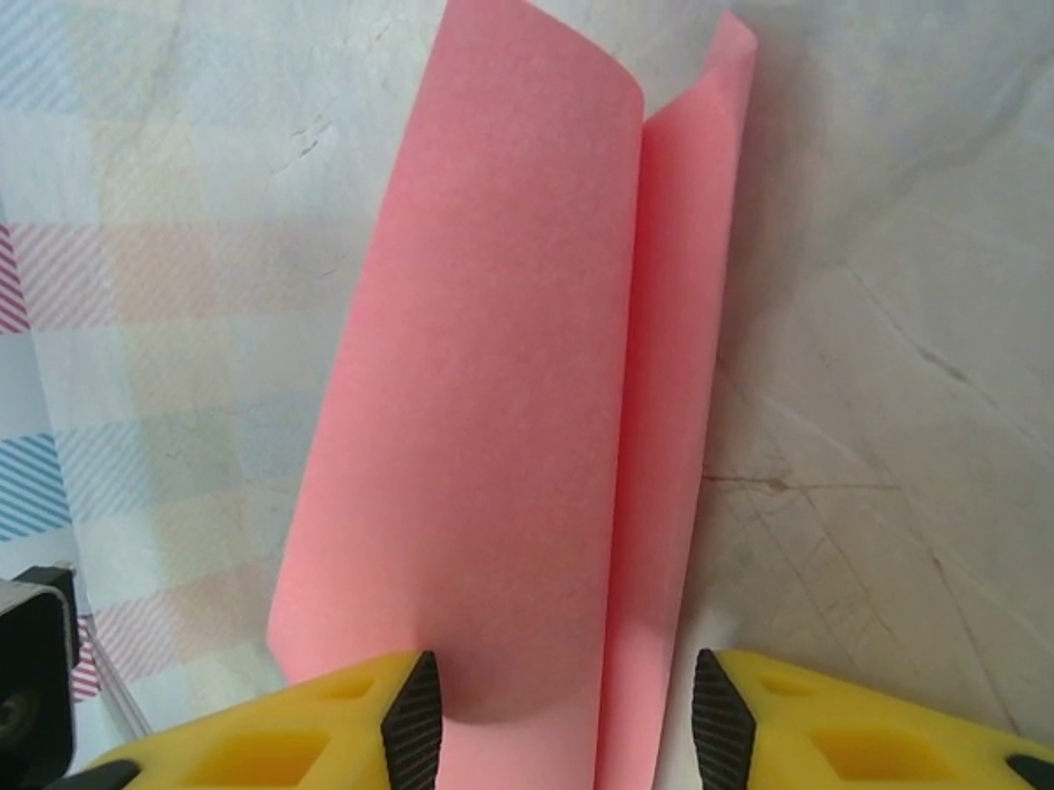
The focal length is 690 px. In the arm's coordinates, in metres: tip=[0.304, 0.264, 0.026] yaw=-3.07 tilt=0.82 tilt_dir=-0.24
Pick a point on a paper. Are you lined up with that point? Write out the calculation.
Paper: pixel (451, 532)
Going straight down, the gripper lands at: (565, 685)
Error right in the image ≈ -0.008 m
Error up in the image ≈ 0.023 m
Image right, in the arm's axes = (cos(yaw), sin(yaw)) = (cos(-3.07), sin(-3.07)) = (-0.997, -0.072)
Image up, in the arm's axes = (-sin(yaw), cos(yaw)) = (0.072, -0.997)
Move = error right * image right + error up * image up = -0.008 * (-0.997, -0.072) + 0.023 * (0.072, -0.997) = (0.010, -0.022) m
Target = tip + move = (0.304, 0.264) + (0.010, -0.022) = (0.314, 0.242) m
Length of the move = sqrt(0.010^2 + (-0.022)^2) = 0.024 m
Lined up (within 0.02 m)? 0.024 >= 0.02, so no
